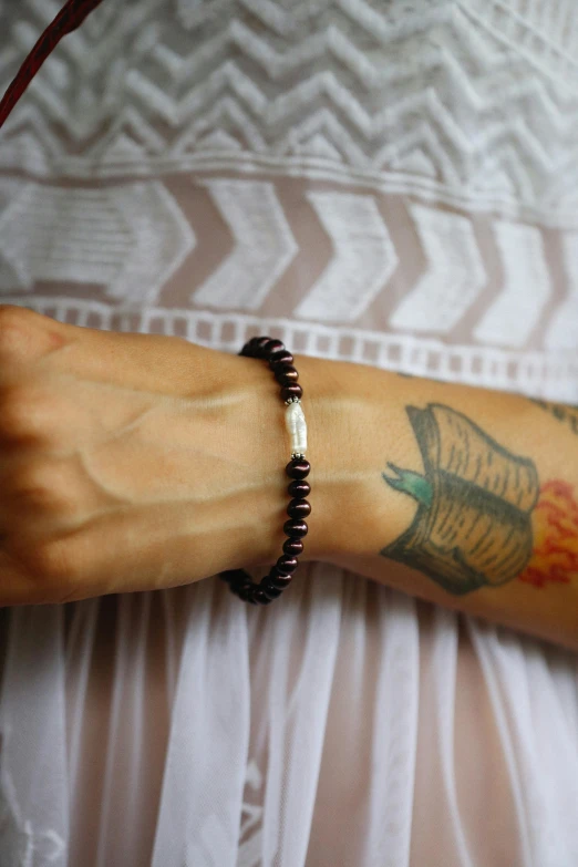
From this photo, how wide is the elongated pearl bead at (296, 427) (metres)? 0.005
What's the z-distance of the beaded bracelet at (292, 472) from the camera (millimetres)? 243
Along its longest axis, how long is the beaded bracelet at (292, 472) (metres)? 0.067
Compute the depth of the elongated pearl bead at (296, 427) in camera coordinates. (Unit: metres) 0.245
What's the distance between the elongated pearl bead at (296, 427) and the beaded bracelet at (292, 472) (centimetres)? 1.2
